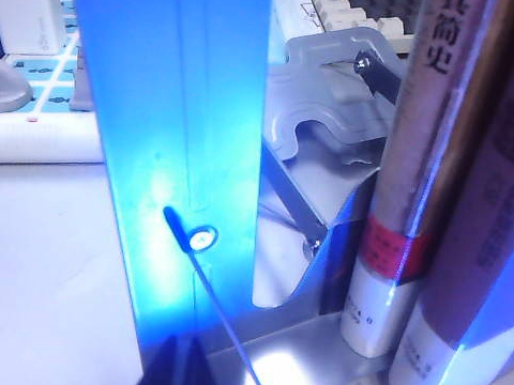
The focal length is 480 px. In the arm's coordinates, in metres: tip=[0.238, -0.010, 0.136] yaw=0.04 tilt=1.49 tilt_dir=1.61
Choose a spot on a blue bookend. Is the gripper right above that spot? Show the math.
Blue bookend: at (179, 86)
Spot straight below the gripper: below the picture
Gap right in the picture ≈ -0.001 m
Gap up in the picture ≈ 0.031 m
Picture right, in the arm's axes = (cos(yaw), sin(yaw)) = (cos(0.04), sin(0.04)) = (0.999, 0.040)
Picture up, in the arm's axes = (-sin(yaw), cos(yaw)) = (-0.040, 0.999)
Move = gap right × picture right + gap up × picture up = -0.001 × (0.999, 0.040) + 0.031 × (-0.040, 0.999) = (-0.002, 0.031) m
Target = tip + move = (0.238, -0.010) + (-0.002, 0.031) = (0.236, 0.021) m
Length of the move = √((-0.002)² + 0.031²) = 0.031 m
Lined up (within 0.02 m)? 0.031 ≥ 0.02, so no
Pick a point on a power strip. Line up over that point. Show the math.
Power strip: at (18, 123)
Spot straight below the gripper: below the picture
Gap right in the picture ≈ -0.127 m
Gap up in the picture ≈ 0.206 m
Picture right, in the arm's axes = (cos(yaw), sin(yaw)) = (cos(0.04), sin(0.04)) = (0.999, 0.040)
Picture up, in the arm's axes = (-sin(yaw), cos(yaw)) = (-0.040, 0.999)
Move = gap right × picture right + gap up × picture up = -0.127 × (0.999, 0.040) + 0.206 × (-0.040, 0.999) = (-0.135, 0.201) m
Target = tip + move = (0.238, -0.010) + (-0.135, 0.201) = (0.103, 0.191) m
Length of the move = √((-0.135)² + 0.201²) = 0.242 m
Lined up before moving (within 0.02 m)? 0.242 ≥ 0.02, so no
